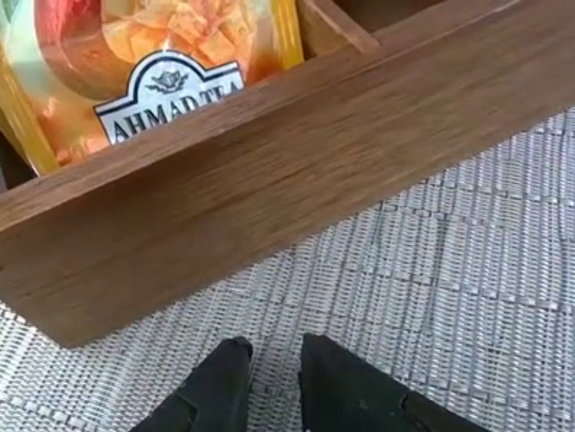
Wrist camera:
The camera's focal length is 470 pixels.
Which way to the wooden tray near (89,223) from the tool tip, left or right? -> left
